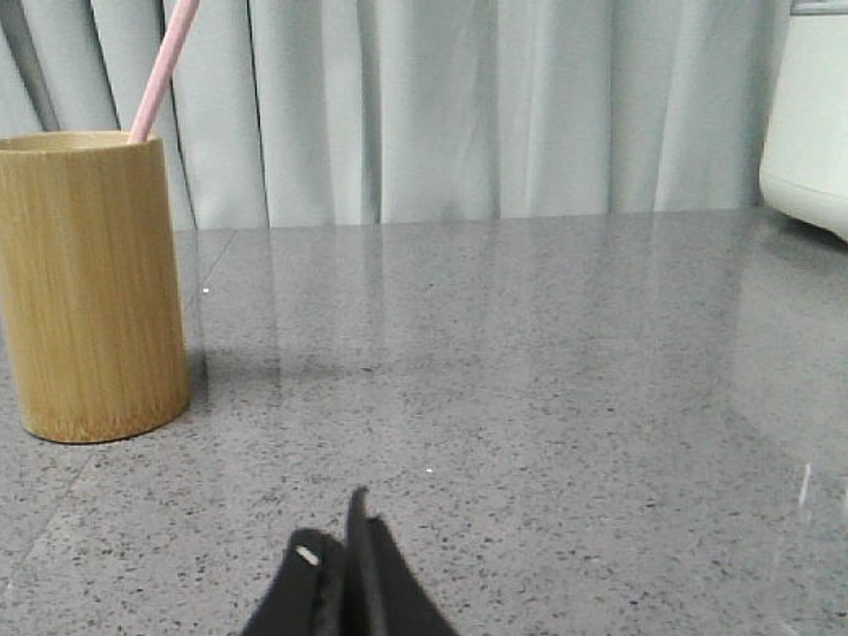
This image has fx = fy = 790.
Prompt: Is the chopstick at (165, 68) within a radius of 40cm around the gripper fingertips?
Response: Yes

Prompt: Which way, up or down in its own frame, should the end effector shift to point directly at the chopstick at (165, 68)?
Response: Up

